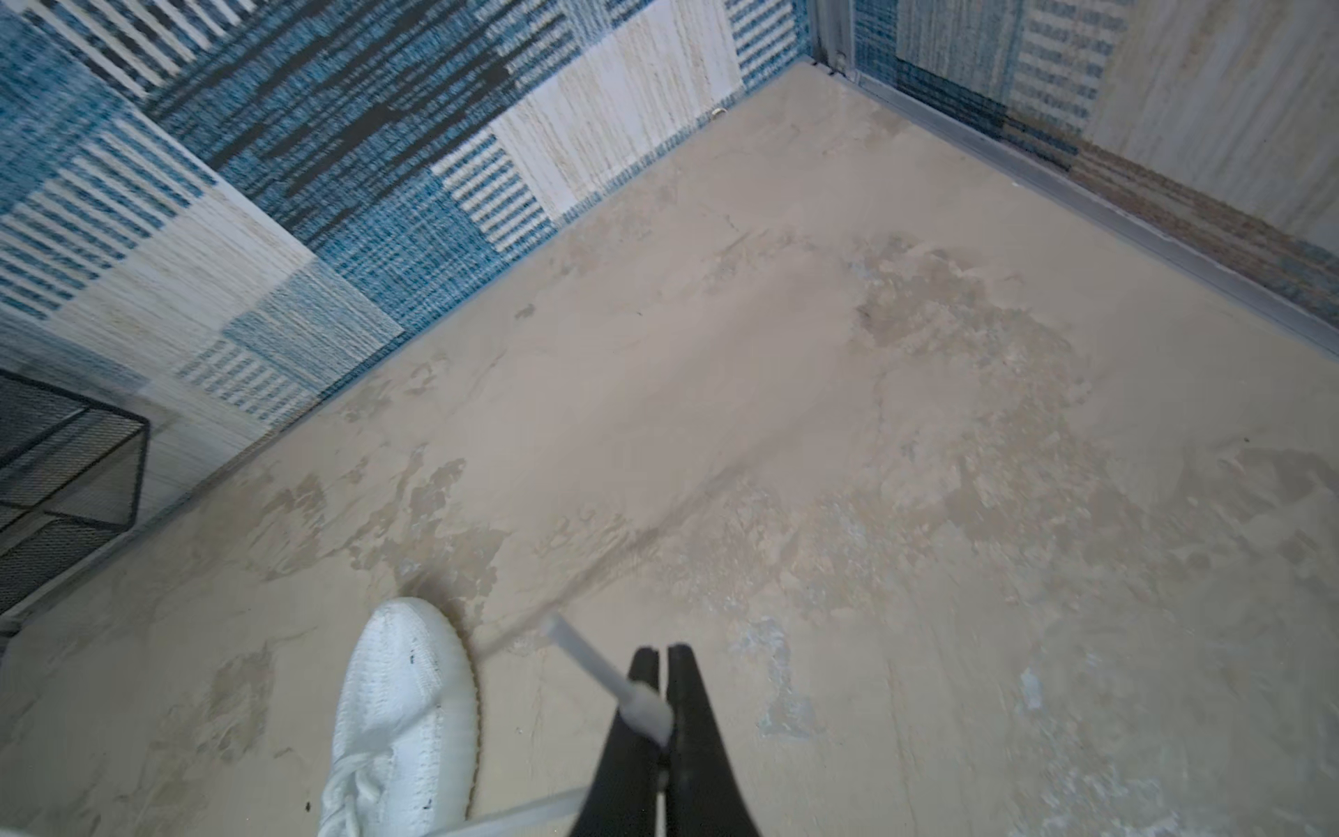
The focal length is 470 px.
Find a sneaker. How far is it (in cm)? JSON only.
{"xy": [406, 716], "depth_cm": 29.1}
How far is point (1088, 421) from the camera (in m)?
0.257
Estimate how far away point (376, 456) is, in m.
0.461
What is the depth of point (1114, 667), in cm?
21.1
